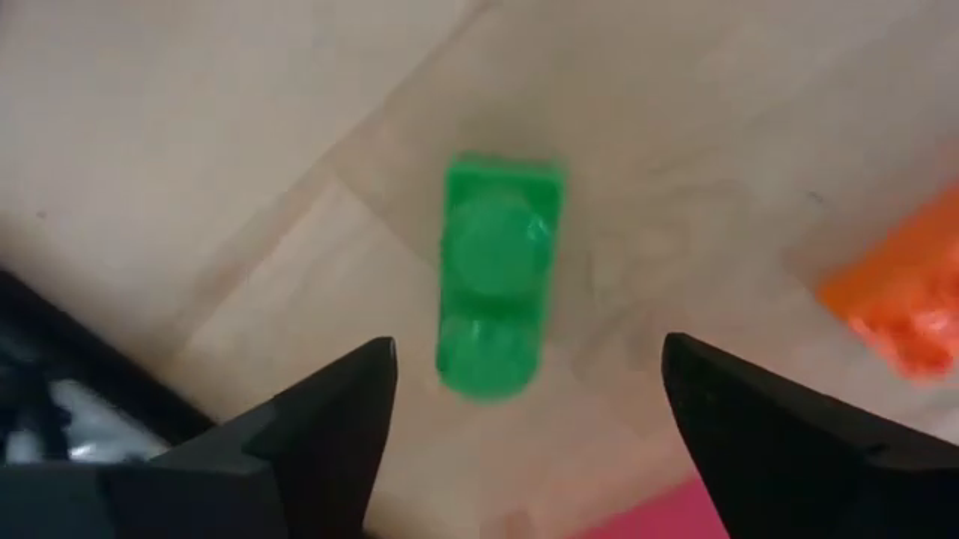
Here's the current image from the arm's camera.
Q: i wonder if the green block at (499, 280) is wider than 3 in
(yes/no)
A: no
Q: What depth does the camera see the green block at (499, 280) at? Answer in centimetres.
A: 11 cm
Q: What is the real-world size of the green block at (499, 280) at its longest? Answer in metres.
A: 0.06 m
